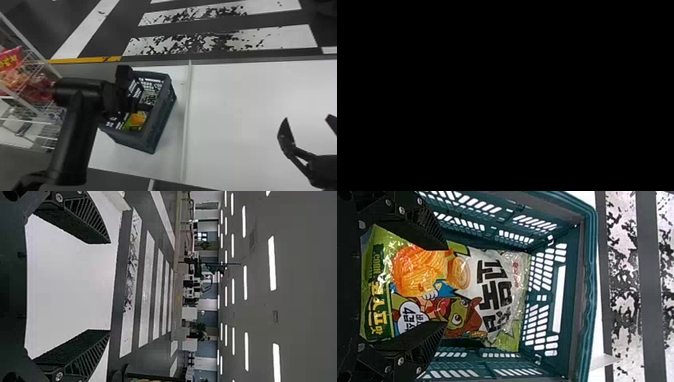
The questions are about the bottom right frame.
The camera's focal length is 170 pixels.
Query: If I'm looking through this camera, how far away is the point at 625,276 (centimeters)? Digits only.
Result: 155.0
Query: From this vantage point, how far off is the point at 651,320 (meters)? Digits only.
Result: 1.650
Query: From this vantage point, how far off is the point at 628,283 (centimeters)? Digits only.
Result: 155.6
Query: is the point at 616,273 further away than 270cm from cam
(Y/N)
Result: N
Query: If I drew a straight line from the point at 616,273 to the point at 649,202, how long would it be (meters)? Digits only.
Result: 0.912
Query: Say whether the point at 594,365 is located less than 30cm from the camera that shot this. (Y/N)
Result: N
